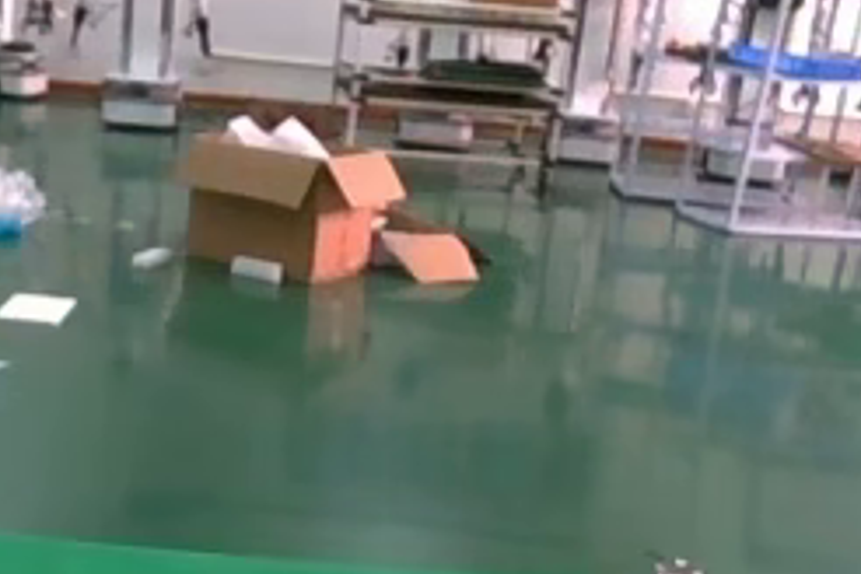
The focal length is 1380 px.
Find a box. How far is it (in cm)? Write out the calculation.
Pixel: (264, 204)
Edge pixels: (191, 203), (372, 220)
Apparent span = √((372 - 191)² + (220 - 203)²) = 182 px
Real span ≈ 60.6 cm
Distance = focal length × real span / apparent span = 1380 × 60.6 / 182 = 459.5 cm
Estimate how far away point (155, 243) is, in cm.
475.6
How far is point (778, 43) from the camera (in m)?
5.582
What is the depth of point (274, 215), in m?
4.438
